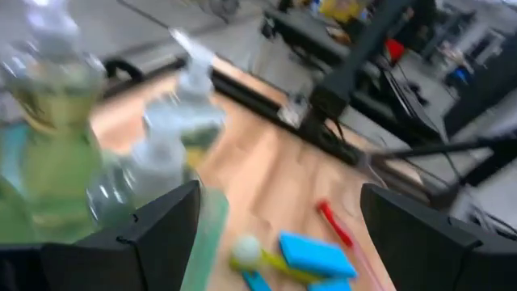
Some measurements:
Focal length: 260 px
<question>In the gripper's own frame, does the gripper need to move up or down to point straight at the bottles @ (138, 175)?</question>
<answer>down</answer>
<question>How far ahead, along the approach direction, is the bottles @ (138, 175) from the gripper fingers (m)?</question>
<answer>0.089 m</answer>
